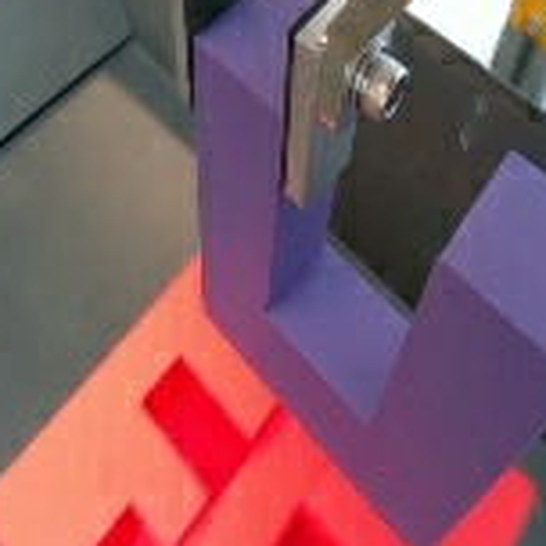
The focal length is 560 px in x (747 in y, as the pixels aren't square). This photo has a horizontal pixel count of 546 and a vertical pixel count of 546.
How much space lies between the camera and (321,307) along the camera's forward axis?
0.190 metres

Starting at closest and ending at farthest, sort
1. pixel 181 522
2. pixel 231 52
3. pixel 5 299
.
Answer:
pixel 231 52
pixel 181 522
pixel 5 299

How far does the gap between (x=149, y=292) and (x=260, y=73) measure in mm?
316

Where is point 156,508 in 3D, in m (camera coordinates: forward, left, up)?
(0.319, 0.067, -0.100)

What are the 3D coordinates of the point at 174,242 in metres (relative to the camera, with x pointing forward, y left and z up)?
(0.455, 0.081, 0.019)

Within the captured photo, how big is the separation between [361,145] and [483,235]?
1.017 feet

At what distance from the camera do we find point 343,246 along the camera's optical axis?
0.463 metres

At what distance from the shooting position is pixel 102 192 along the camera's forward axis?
47.0 cm

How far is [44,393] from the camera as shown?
397mm

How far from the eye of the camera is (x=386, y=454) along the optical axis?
0.176 meters

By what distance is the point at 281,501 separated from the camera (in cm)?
33.6

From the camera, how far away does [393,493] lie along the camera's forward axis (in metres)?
0.186

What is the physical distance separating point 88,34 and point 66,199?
138 millimetres

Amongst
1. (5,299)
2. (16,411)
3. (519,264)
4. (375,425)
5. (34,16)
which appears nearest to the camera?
(519,264)

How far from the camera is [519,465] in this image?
0.401m

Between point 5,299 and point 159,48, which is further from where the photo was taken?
point 159,48

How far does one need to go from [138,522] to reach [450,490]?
0.236m

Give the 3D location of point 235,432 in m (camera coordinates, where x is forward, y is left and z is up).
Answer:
(0.355, 0.024, -0.075)

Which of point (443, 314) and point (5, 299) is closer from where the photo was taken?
point (443, 314)

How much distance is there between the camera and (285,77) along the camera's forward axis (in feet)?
0.440

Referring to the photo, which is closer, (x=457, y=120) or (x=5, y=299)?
(x=457, y=120)

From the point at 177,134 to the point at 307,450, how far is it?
0.256 m

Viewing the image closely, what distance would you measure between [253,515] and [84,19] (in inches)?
15.14
